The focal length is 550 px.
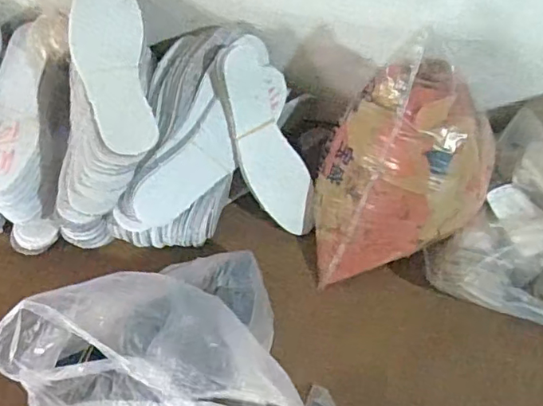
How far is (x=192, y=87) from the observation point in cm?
73.0

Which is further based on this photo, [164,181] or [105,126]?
[164,181]

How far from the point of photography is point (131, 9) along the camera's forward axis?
685 millimetres

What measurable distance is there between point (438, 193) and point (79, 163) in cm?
43.8

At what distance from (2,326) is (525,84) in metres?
0.74

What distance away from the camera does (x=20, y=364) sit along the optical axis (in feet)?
1.80

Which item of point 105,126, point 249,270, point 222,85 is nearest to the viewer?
point 105,126

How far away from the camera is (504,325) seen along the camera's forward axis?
0.74 meters

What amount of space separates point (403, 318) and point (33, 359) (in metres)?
0.47

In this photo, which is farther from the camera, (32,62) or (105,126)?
(32,62)

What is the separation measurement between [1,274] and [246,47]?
444mm

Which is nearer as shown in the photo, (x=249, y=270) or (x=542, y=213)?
(x=249, y=270)

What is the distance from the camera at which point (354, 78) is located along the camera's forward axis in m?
0.78

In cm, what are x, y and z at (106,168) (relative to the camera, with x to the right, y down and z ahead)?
(-18.0, -3.8, 59.1)

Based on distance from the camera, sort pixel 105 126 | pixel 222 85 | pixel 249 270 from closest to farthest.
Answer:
pixel 105 126
pixel 249 270
pixel 222 85

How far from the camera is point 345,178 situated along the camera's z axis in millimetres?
741

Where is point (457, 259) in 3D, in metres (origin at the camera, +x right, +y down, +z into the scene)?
(0.232, 0.071, 0.691)

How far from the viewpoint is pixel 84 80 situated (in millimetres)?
638

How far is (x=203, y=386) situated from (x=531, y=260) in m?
0.50

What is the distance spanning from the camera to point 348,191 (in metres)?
0.74

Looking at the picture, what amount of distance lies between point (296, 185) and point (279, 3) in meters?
0.24

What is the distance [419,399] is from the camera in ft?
2.28

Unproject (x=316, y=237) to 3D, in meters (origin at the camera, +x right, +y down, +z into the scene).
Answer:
(0.063, 0.049, 0.768)
